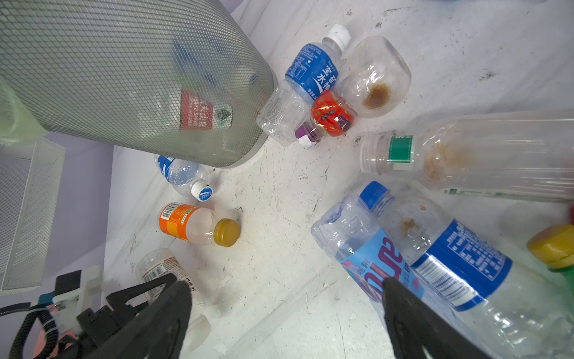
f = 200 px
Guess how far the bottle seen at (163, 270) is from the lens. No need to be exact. about 32 cm
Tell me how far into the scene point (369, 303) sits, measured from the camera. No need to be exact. about 23 cm
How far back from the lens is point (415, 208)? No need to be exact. about 18 cm
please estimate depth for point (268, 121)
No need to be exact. about 27 cm
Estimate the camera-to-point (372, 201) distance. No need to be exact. about 20 cm
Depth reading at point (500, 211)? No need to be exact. about 18 cm
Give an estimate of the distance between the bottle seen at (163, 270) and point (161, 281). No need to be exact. about 3 cm
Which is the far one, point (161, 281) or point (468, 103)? point (161, 281)
